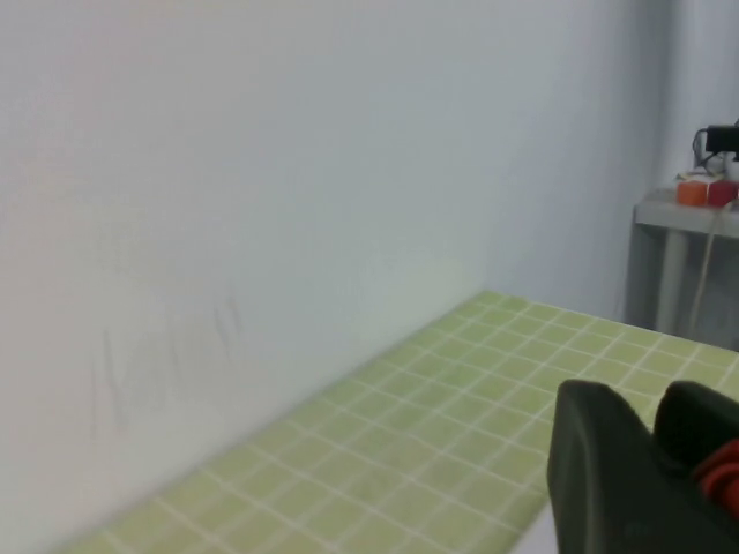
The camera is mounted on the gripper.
1. Does the spot at <329, 247> appear deeper in the image than the spot at <144, 484>? Yes or no?
yes
2. From where this photo was taken, how far away is the spot at <29, 167>?
about 444 mm
3. Give me the range from the camera to the spot at <646, 81>.
about 1172 mm
4. Which of the spot at <38, 215> or the spot at <692, 352> is the shorter distance from the camera?
the spot at <38, 215>
5. Tell me the distance between the camera and the spot at <547, 404>.
about 666 mm
6. Quick check: how far is the spot at <329, 247> from the spot at <38, 215>?
about 283 mm
